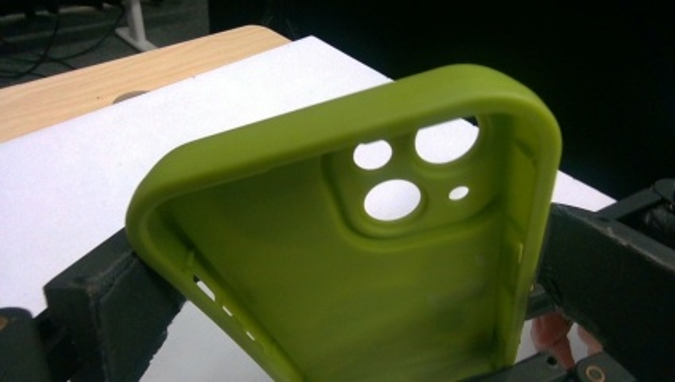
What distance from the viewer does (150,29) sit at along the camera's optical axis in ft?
5.371

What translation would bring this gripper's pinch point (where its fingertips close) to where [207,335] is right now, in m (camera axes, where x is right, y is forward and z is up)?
(-0.081, 0.076, -0.072)

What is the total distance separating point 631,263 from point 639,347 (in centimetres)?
1.6

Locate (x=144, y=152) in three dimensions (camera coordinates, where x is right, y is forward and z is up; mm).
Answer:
(-149, 265, 30)

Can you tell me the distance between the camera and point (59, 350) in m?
0.055

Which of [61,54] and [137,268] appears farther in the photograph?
[61,54]

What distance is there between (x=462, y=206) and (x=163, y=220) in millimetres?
64

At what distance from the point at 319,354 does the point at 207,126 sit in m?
0.248

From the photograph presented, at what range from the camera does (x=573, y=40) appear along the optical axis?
56.1 centimetres

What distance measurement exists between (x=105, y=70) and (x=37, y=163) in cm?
16.2

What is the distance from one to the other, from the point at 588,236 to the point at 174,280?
0.087 m

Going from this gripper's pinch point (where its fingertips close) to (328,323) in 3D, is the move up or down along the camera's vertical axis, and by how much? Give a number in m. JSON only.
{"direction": "down", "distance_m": 0.030}

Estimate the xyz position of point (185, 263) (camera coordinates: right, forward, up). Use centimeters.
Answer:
(-3.2, 7.3, -1.5)

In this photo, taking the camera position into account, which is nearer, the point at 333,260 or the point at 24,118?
the point at 333,260

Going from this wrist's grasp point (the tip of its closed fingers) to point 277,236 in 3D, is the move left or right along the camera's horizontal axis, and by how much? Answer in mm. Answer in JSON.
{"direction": "left", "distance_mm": 23}

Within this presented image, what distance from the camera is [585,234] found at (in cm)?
7.4

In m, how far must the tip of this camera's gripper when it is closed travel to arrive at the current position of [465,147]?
0.297

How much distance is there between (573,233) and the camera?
3.01 inches

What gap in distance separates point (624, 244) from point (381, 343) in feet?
0.220

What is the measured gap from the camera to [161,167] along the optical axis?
0.061 metres

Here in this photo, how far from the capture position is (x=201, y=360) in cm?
18.1

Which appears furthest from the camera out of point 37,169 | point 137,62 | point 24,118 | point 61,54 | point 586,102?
point 61,54

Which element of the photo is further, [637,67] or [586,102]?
[586,102]

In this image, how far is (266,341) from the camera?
0.093 m

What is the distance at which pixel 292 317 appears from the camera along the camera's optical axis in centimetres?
9.3

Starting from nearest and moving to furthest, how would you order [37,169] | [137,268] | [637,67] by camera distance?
[137,268], [37,169], [637,67]

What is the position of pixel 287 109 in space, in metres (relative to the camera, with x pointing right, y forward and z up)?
(-0.050, 0.345, 0.082)
